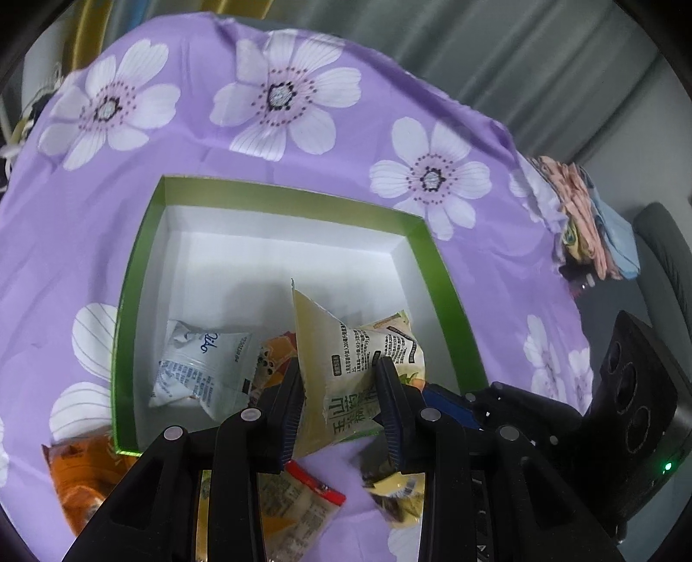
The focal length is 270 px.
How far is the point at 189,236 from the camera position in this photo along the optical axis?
0.224 m

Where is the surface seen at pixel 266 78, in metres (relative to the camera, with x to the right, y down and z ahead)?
(-0.109, -0.305, 0.270)

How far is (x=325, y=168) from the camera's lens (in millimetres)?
397

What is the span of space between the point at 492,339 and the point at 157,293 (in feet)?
1.354

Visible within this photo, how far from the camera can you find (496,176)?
436 mm

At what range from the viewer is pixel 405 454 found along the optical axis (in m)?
0.065

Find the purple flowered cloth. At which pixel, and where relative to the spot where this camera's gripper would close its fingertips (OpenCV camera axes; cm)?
(208, 143), offset (-20.9, -27.0, 19.3)

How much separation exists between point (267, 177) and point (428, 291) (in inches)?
9.79

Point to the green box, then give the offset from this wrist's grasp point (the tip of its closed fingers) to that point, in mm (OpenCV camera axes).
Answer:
(450, 298), offset (105, -31, 116)

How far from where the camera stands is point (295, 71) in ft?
0.926

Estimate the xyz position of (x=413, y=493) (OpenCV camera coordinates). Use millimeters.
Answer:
(51, 146, 151)

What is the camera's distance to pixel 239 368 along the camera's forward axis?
0.161 meters

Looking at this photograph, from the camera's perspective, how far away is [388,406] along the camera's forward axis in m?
0.085

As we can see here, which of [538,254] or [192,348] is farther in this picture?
[538,254]

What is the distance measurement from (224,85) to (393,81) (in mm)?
261

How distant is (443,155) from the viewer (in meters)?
0.413

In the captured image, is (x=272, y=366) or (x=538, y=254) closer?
(x=272, y=366)

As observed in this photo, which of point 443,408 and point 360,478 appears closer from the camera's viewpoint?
point 443,408

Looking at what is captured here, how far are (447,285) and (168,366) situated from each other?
24.5 centimetres
